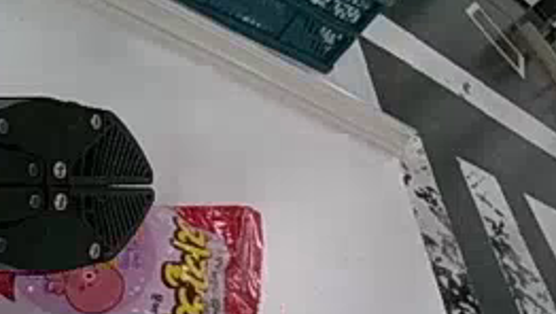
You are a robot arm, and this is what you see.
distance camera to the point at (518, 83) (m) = 5.0
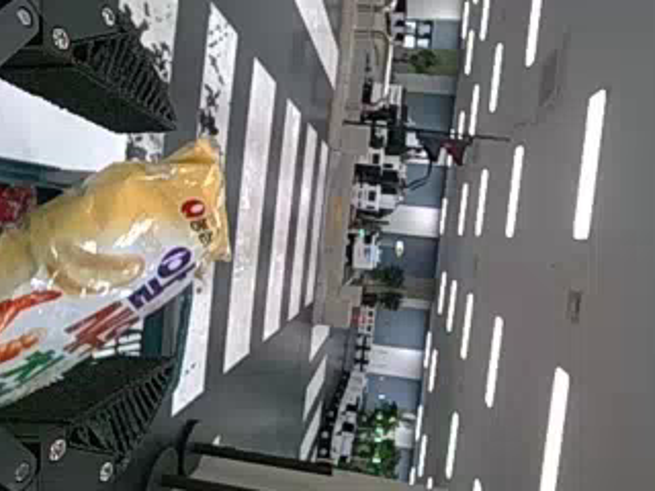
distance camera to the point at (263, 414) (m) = 4.4
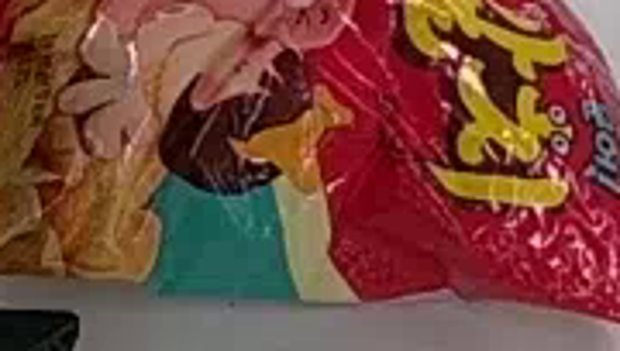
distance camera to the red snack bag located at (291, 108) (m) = 0.2
